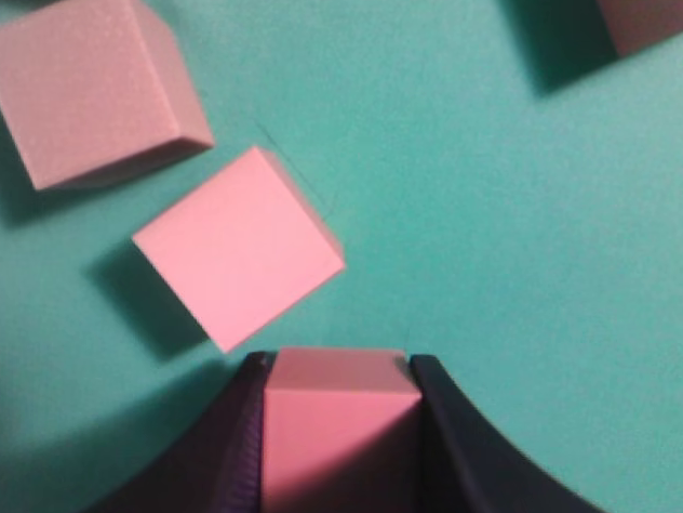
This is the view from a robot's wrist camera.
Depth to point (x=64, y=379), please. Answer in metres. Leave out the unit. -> 0.138
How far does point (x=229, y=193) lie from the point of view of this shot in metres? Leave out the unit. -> 0.104
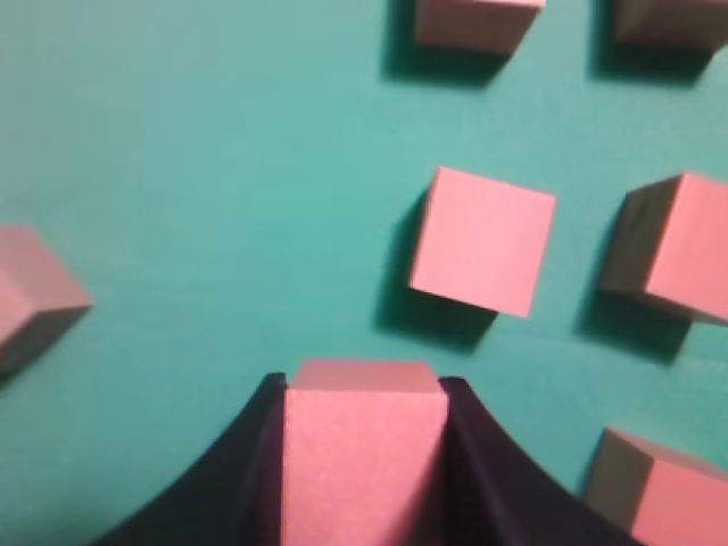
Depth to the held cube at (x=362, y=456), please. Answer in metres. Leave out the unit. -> 0.101
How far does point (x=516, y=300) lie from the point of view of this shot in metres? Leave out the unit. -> 0.135
